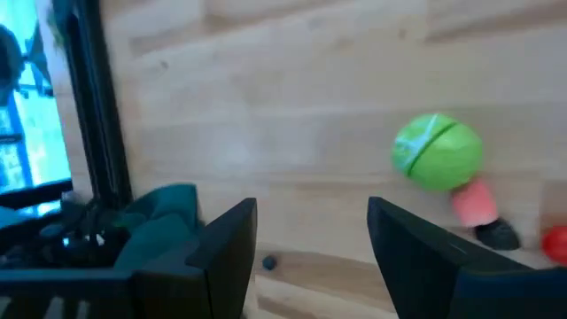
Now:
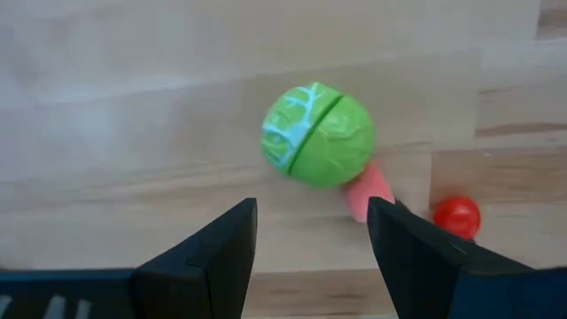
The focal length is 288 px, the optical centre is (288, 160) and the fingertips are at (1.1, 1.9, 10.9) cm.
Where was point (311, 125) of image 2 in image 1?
[429, 139]
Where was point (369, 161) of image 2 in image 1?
[476, 176]
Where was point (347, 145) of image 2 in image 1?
[455, 157]
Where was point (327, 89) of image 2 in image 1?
[445, 118]
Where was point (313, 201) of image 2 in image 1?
[425, 204]
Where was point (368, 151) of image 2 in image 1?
[473, 164]
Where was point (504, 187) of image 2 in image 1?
out of view
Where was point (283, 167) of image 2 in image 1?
[404, 168]
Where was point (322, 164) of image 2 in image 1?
[435, 169]
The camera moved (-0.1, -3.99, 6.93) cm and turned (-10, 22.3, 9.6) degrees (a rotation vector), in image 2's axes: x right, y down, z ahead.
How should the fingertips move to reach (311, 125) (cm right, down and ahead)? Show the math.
Same point in image 1: (429, 139)
Lens distortion: small
With the camera's turn undone = (429, 139) rotated by (10, -22.3, -9.6) degrees = (301, 79)
Disparity in y = 79 - 125 = -46 px
Pixels from centre = 79 - 160 = -81 px
Depth = (focal length × move down - pixels from centre × move ahead) / disparity = (288 × (-3.99) - (-81) × 6.93) / (-46) = (-1149.12 - (-561.33)) / (-46) = -587.79 / (-46) = 12.8 cm
Right of the camera = (x - centre x) × depth / focal length = (311 - 288) × 12.8 / 288 = 1.0 cm
Down from the camera = (y - centre y) × depth / focal length = (125 - 160) × 12.8 / 288 = -1.6 cm
Offset = (right, down, depth) - fingertips = (1.0, -1.6, 12.8) - (1.1, 1.9, 10.9) = (-0.1, -3.5, 1.9) cm
Is that point where the fingertips would close? no
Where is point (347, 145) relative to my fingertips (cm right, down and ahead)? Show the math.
Same point in image 1: (455, 157)
Lens distortion: small
With the camera's turn undone = (455, 157) rotated by (10, -22.3, -9.6) degrees = (323, 93)
Disparity in y = 93 - 145 = -52 px
Pixels from centre = 93 - 160 = -67 px
Depth = (focal length × move down - pixels from centre × move ahead) / disparity = (288 × (-3.99) - (-67) × 6.93) / (-52) = (-1149.12 - (-464.31)) / (-52) = -684.81 / (-52) = 13.2 cm
Right of the camera = (x - centre x) × depth / focal length = (347 - 288) × 13.2 / 288 = 2.7 cm
Down from the camera = (y - centre y) × depth / focal length = (145 - 160) × 13.2 / 288 = -0.7 cm
Offset = (right, down, depth) - fingertips = (2.7, -0.7, 13.2) - (1.1, 1.9, 10.9) = (1.6, -2.6, 2.3) cm
Is that point where the fingertips would close? no
